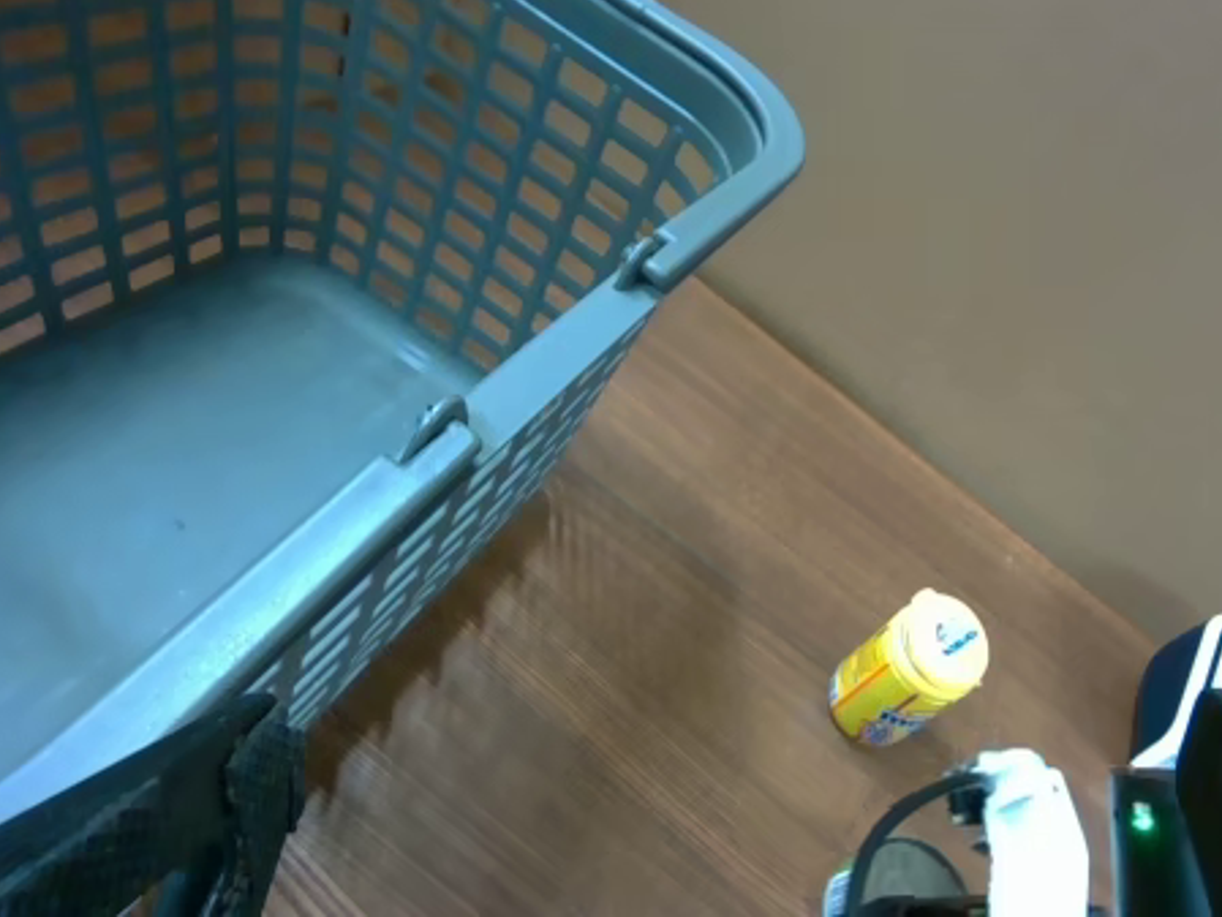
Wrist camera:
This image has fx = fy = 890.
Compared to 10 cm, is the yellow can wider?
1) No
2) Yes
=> 1)
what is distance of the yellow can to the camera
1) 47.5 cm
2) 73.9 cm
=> 1)
